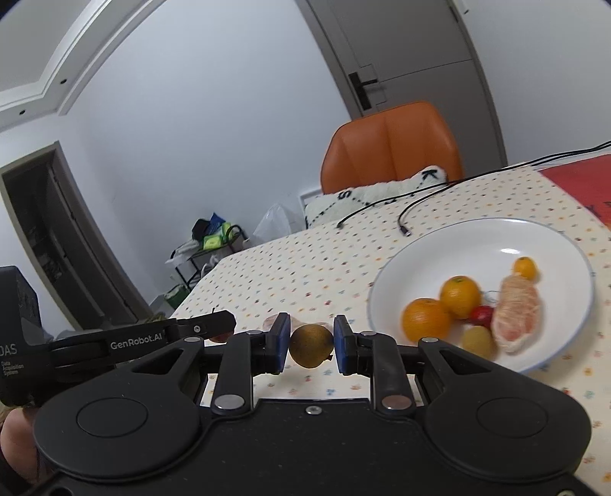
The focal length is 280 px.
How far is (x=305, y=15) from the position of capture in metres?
1.24

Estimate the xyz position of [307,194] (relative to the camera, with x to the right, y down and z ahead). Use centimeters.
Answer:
(-4.4, -37.1, 180.6)

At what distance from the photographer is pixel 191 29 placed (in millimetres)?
1344

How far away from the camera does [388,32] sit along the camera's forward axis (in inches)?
47.92

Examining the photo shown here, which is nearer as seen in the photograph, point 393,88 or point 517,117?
point 517,117

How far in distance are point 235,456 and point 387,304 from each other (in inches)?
8.97

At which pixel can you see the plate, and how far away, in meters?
(420, 252), 0.293 meters

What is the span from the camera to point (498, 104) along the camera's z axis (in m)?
1.21

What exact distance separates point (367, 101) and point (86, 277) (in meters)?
3.20

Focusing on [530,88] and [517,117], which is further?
[517,117]

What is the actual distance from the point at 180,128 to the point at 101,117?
0.94m

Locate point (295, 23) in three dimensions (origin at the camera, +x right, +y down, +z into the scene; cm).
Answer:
(-11.2, -134.7, 128.2)

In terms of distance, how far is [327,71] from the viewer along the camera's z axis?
1419 mm

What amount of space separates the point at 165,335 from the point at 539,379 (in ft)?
0.83

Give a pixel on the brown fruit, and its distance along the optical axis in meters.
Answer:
[310, 345], 0.119 meters

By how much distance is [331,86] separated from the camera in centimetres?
146.2

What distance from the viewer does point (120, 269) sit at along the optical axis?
2.27 metres

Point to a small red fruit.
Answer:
[480,314]

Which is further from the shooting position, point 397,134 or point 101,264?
point 101,264

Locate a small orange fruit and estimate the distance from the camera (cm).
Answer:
(525,268), 20.4 cm

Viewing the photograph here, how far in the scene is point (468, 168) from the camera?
1.53 meters
